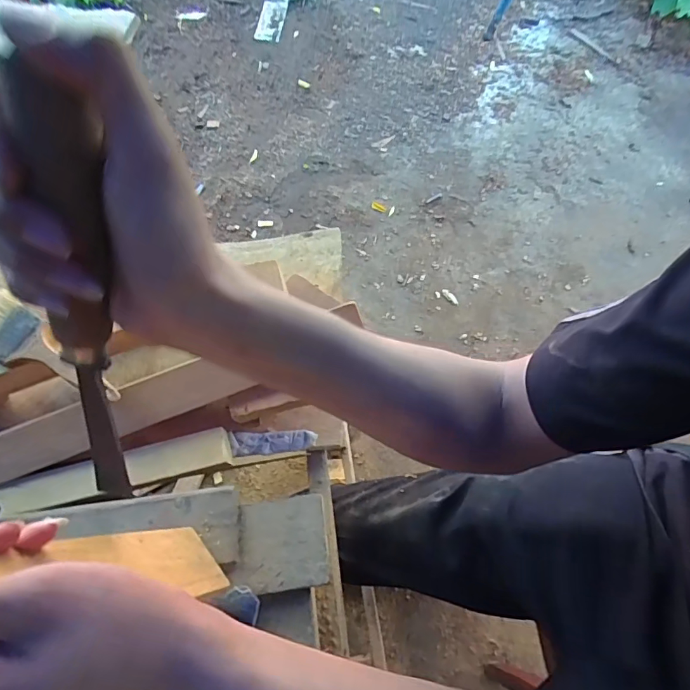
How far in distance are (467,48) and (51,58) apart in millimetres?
1926

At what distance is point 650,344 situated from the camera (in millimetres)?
251

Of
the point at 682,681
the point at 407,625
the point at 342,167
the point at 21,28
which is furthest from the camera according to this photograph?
the point at 342,167

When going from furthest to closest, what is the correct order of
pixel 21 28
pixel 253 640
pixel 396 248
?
pixel 396 248
pixel 253 640
pixel 21 28

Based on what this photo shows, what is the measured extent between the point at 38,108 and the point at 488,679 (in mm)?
1125

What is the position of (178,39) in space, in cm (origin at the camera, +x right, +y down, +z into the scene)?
(-65.9, -120.6, 184.1)

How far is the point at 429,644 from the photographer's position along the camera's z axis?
3.101 ft

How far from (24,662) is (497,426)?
28.7 centimetres

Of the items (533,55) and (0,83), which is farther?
(533,55)

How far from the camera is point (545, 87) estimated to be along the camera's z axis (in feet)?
5.258

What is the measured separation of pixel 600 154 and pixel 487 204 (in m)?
0.419

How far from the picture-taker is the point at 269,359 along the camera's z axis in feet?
0.795

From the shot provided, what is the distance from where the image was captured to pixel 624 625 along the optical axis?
0.397m

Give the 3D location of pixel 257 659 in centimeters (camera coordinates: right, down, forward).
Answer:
(-4.5, 16.1, 22.9)

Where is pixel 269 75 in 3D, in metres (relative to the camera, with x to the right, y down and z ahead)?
(-0.282, -0.997, 1.719)

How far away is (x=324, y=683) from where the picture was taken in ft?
0.779

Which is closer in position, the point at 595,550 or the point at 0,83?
the point at 0,83

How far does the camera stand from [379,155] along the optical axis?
5.156ft

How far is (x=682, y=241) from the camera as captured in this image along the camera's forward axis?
1348 millimetres

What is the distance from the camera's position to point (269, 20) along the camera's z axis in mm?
1835

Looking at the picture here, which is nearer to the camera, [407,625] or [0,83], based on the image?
[0,83]

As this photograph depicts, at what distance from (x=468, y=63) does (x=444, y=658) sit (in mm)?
1861

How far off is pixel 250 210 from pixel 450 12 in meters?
1.062
